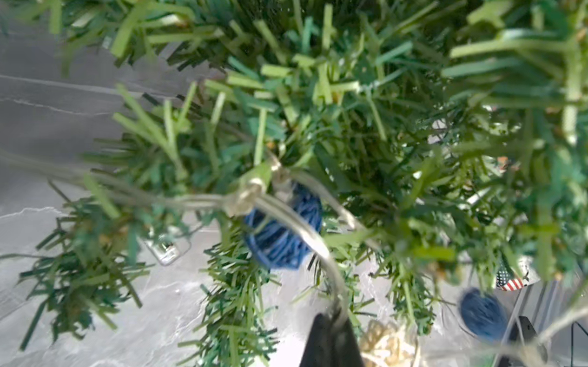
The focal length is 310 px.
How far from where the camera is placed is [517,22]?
5.6cm

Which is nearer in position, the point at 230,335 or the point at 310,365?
the point at 310,365

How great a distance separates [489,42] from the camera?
57 mm

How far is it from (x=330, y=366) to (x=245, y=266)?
9.5cm

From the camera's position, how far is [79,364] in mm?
238

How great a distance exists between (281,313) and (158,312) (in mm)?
100

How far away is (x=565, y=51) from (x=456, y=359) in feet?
1.381

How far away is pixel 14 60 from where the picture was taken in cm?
25.4

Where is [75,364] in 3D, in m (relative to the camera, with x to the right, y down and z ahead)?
(-0.139, 0.109, 0.237)

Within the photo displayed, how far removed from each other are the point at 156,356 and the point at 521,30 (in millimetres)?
285

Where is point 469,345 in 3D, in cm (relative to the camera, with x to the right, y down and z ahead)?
(22.5, 19.2, 38.9)

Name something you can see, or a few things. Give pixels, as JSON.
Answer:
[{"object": "clear-wired string light", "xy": [315, 244]}]

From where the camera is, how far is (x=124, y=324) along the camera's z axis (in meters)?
0.251

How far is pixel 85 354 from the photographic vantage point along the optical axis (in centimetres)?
24.0

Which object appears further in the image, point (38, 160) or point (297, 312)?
point (297, 312)

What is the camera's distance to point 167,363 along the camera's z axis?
0.258 m

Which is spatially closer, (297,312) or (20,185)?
(20,185)

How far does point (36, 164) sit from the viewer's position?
24.7cm
